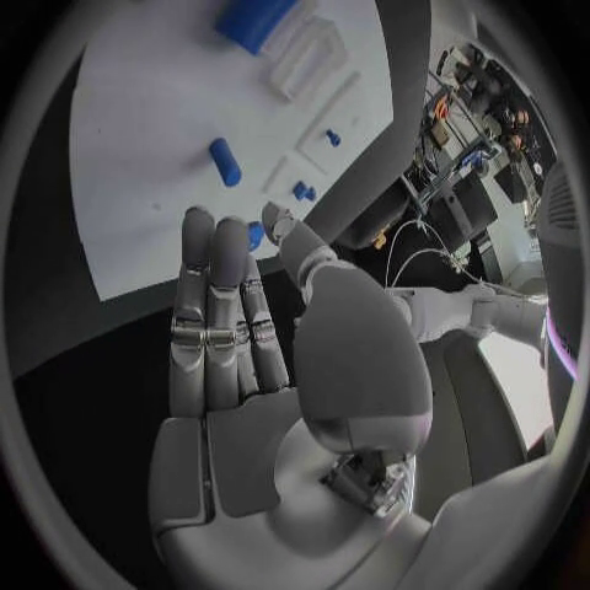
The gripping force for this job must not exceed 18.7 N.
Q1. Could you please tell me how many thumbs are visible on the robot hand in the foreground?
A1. There is one thumb visible on the robot hand.

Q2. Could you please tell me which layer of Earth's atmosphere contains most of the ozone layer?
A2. Most of the ozone layer is in the stratosphere.

Q3. Is the blue peg at (225, 161) less than 20 cm away from where the picture was taken? Return JSON.
A3. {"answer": true}

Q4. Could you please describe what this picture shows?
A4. A wrist camera view shows a grey robot hand reaching toward a white table with several blue objects and pale trays on it, with cluttered equipment in the background.

Q5. Estimate how far pixel (420, 337) lies from the blue peg at (225, 161) in the physical scene. (in cm) Return JSON.
A5. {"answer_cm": 39.4}

Q6. Guess how far pixel (326, 219) is from the lens. (in cm) Return JSON.
A6. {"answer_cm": 48.7}

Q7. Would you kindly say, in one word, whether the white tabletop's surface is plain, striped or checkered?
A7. Plain

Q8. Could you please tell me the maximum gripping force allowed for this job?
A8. The maximum gripping force allowed is 18.7 N.

Q9. Give the depth of pixel (278, 192) relative to the camera. (in cm) Return JSON.
A9. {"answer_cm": 23.6}

